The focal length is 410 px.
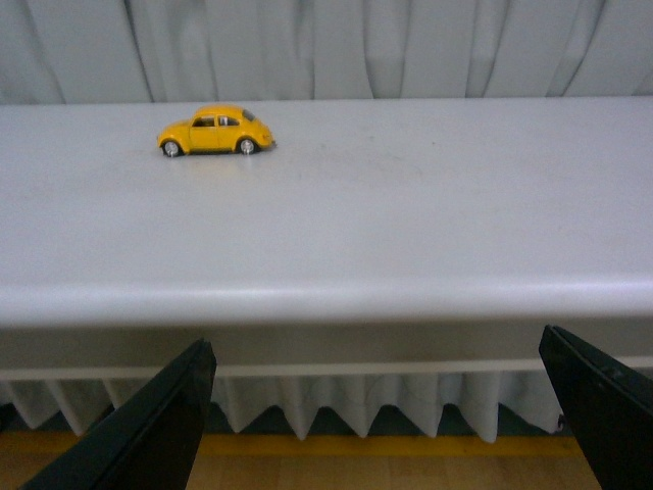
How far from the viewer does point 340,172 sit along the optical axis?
0.397 metres

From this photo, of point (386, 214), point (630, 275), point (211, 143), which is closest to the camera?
point (630, 275)

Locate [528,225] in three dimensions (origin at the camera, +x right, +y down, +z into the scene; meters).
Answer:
(0.151, -0.019, 0.304)

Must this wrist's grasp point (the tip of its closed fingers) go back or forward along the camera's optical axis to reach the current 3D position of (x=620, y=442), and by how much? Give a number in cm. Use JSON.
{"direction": "back", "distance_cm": 2.4}

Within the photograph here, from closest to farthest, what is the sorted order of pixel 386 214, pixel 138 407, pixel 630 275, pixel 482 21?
1. pixel 138 407
2. pixel 630 275
3. pixel 386 214
4. pixel 482 21

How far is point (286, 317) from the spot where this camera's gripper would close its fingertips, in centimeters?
13.6

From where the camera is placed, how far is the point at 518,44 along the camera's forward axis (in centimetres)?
52.7

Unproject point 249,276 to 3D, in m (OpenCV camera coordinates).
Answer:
(-0.049, 0.017, 0.258)

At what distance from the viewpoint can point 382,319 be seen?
233 mm

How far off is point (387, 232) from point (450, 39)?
36.5 cm

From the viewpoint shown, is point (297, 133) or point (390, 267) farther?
point (297, 133)

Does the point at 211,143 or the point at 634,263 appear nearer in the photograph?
the point at 634,263

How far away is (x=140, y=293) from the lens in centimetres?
23.5

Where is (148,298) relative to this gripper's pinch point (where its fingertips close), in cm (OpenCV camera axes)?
(-11.1, 0.6, 13.3)

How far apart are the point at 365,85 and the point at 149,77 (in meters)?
0.301

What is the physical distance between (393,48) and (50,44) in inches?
17.77

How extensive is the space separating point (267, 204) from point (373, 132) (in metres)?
0.211

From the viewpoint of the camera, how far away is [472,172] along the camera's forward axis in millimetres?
393

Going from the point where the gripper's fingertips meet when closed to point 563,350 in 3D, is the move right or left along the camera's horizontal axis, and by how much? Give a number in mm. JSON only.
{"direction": "right", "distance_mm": 45}

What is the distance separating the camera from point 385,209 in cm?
33.0

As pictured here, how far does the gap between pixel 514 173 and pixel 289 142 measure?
24.2 centimetres

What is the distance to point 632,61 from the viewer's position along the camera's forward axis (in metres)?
0.540

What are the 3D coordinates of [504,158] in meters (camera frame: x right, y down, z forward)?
(0.185, -0.095, 0.421)

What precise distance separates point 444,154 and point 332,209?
0.566ft

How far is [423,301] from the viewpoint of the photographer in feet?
0.766

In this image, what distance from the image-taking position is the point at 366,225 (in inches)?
12.12
